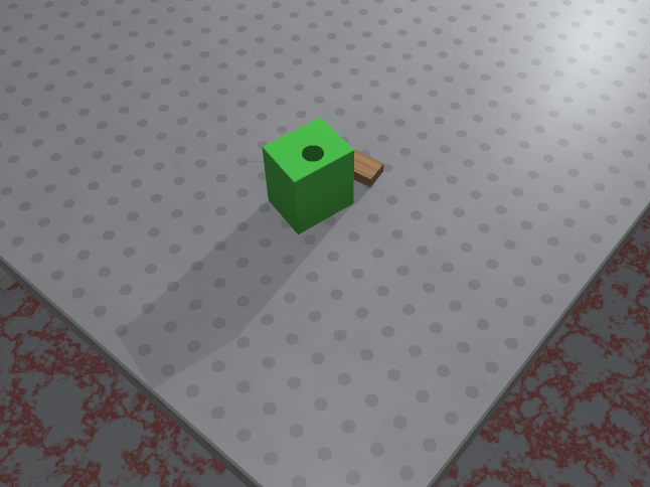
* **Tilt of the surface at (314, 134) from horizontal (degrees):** 0
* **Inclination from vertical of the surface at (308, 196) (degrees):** 0
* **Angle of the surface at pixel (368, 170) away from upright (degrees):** 89
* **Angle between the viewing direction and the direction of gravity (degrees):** 36
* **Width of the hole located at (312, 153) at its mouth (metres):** 0.019
